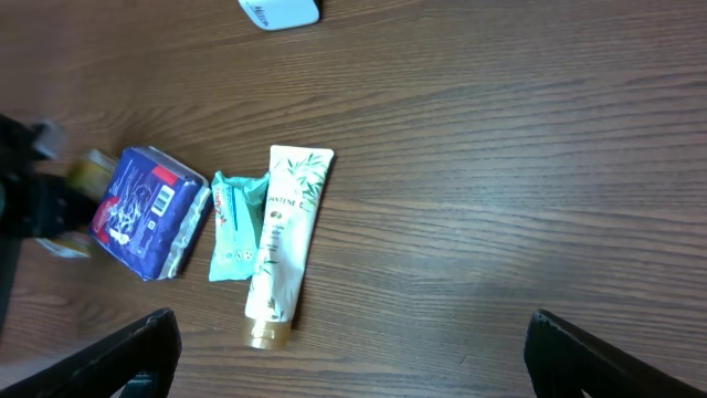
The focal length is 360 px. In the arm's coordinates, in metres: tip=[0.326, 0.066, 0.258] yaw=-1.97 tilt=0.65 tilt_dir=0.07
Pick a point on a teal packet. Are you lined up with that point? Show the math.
Teal packet: at (239, 191)
Going straight down, the gripper lands at: (442, 270)
Error right in the picture: about -0.212 m
Error up in the picture: about 0.081 m
Picture right, in the arm's axes = (cos(yaw), sin(yaw)) = (cos(-1.97), sin(-1.97)) = (-0.389, -0.921)
Picture up, in the arm's axes = (-sin(yaw), cos(yaw)) = (0.921, -0.389)
Move = error right * picture right + error up * picture up = -0.212 * (-0.389, -0.921) + 0.081 * (0.921, -0.389) = (0.157, 0.164) m
Target = tip + move = (0.326, 0.066) + (0.157, 0.164) = (0.483, 0.230) m
Length of the move = sqrt(0.157^2 + 0.164^2) = 0.227 m
Lined up (within 0.02 m)? 0.227 >= 0.02, so no
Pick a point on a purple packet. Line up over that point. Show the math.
Purple packet: at (152, 208)
Going straight down, the gripper lands at: (442, 270)
Error right in the picture: about -0.315 m
Error up in the picture: about 0.064 m
Picture right, in the arm's axes = (cos(yaw), sin(yaw)) = (cos(-1.97), sin(-1.97)) = (-0.389, -0.921)
Picture up, in the arm's axes = (-sin(yaw), cos(yaw)) = (0.921, -0.389)
Move = error right * picture right + error up * picture up = -0.315 * (-0.389, -0.921) + 0.064 * (0.921, -0.389) = (0.181, 0.265) m
Target = tip + move = (0.326, 0.066) + (0.181, 0.265) = (0.507, 0.331) m
Length of the move = sqrt(0.181^2 + 0.265^2) = 0.321 m
Already lined up (within 0.02 m)? 0.321 >= 0.02, so no
